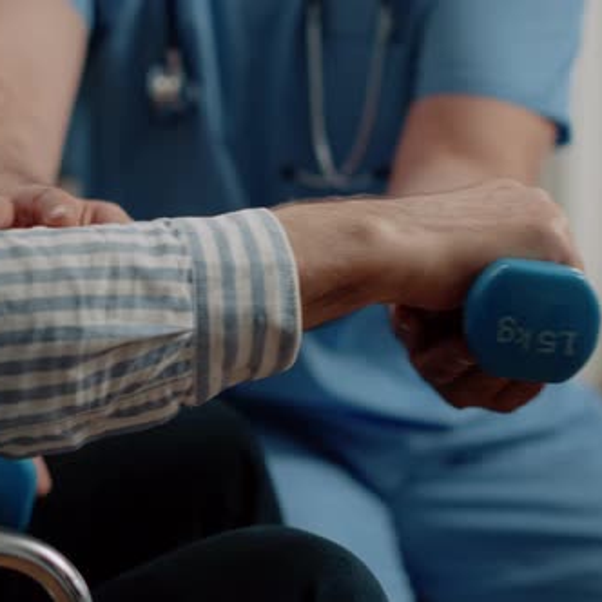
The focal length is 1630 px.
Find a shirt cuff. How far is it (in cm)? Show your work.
Position in the image: (242, 298)
Edges: (238, 213), (243, 381)
Size in pixels = sqrt((243 - 238)^2 + (381 - 213)^2) = 168 px
Physical size ≈ 10.5 cm
Depth = focal length * physical size / size in pixels = 1630 * 10.5 / 168 = 101.9 cm
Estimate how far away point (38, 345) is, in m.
0.980
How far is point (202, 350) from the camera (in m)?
1.011
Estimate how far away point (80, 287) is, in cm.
98.8
